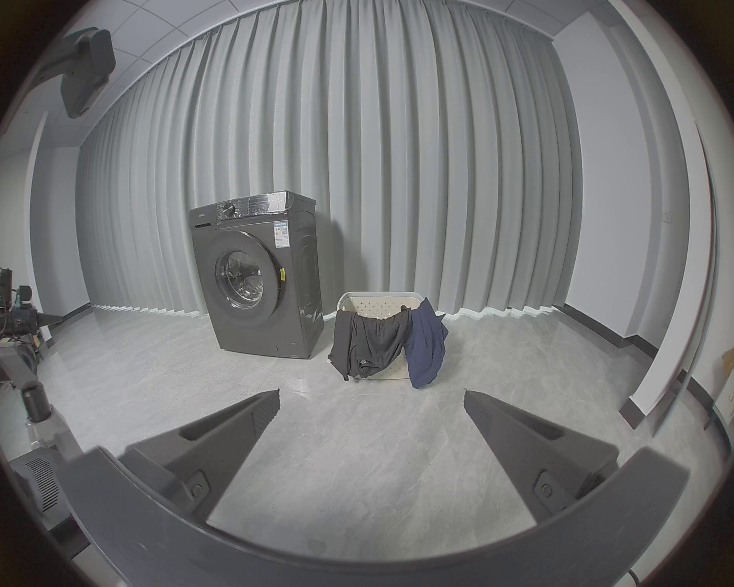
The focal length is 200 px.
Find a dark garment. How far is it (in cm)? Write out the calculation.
Position in the image: (365, 343)
Edges: (368, 317), (369, 375)
Size in pixels = √((369 − 368)² + (375 − 317)²) = 58 px
True size ≈ 23.5 cm
Depth = focal length × true size / size in pixels = 200 × 23.5 / 58 = 81.0 cm
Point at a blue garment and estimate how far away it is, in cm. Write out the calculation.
Position in the image: (424, 345)
Edges: (405, 341), (444, 346)
Size in pixels = √((444 − 405)² + (346 − 341)²) = 39 px
True size ≈ 15.5 cm
Depth = focal length × true size / size in pixels = 200 × 15.5 / 39 = 79.5 cm
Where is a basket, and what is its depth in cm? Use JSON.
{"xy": [371, 304], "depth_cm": 103.4}
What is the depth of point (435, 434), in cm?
60.5
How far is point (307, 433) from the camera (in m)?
0.618
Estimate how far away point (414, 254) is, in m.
1.377
